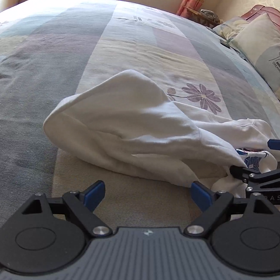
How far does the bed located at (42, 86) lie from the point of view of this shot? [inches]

Approx. 9.2 in

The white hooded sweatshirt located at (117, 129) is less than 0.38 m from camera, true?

Yep

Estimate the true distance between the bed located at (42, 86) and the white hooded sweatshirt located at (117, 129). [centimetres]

Approx. 18.8 cm

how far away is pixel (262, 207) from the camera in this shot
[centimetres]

Approx. 6.7 cm

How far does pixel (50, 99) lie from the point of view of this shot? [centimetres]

Approx. 22.4 cm

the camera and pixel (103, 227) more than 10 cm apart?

Nope

